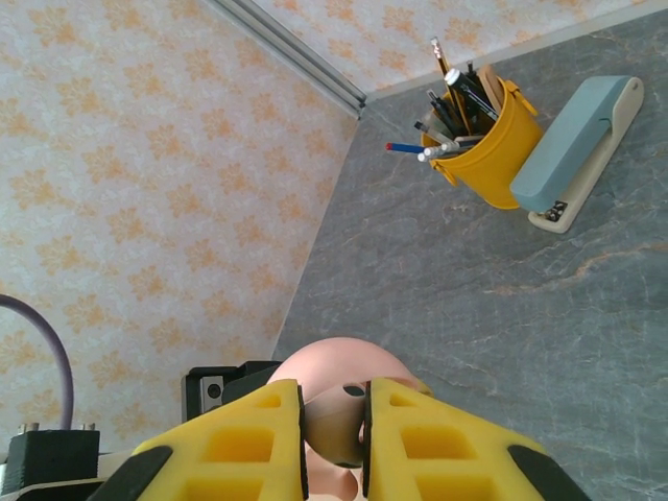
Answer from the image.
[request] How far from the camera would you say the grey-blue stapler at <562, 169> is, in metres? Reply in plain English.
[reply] In this image, the depth of the grey-blue stapler at <562, 169> is roughly 0.361m.
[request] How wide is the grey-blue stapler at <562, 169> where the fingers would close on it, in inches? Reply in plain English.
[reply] The real-world width of the grey-blue stapler at <562, 169> is close to 2.5in.
